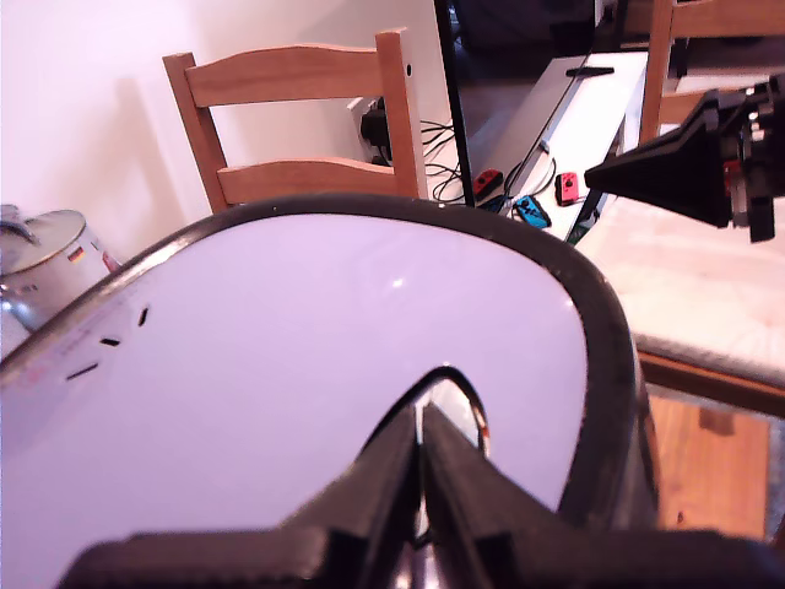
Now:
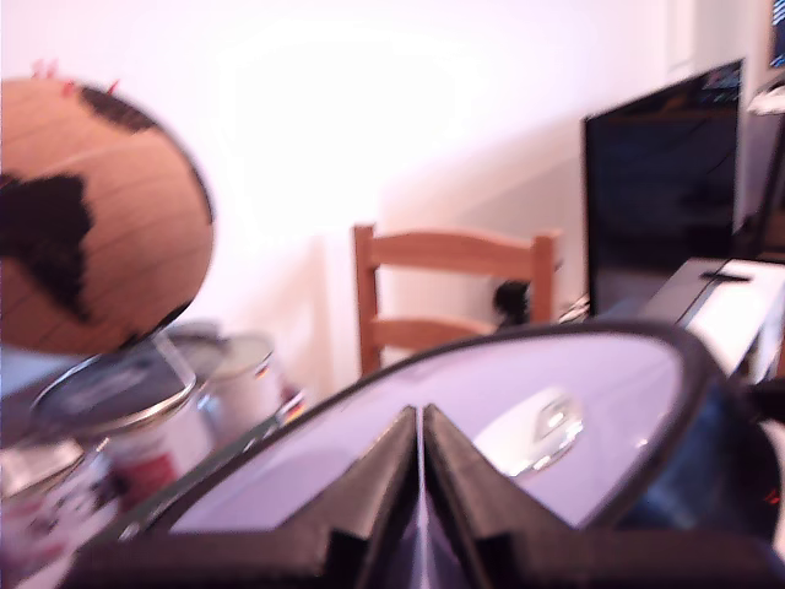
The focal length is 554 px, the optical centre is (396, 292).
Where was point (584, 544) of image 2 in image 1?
on the gripper
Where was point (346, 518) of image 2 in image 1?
on the gripper
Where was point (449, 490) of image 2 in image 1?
on the gripper
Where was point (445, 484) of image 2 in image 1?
on the gripper
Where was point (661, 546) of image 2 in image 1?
on the gripper
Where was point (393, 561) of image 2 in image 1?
on the gripper
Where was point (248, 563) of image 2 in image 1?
on the gripper
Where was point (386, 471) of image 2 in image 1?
on the gripper
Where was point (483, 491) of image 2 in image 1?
on the gripper
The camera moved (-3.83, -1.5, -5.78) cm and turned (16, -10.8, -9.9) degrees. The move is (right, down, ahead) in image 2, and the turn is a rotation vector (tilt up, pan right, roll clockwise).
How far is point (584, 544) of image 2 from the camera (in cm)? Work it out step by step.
Match in image 1: it moves with the camera, so can't triangulate
Depth by eye ≈ 5.5 cm
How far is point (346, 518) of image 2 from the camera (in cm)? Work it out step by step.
Match in image 1: it moves with the camera, so can't triangulate
Depth by eye ≈ 8.2 cm
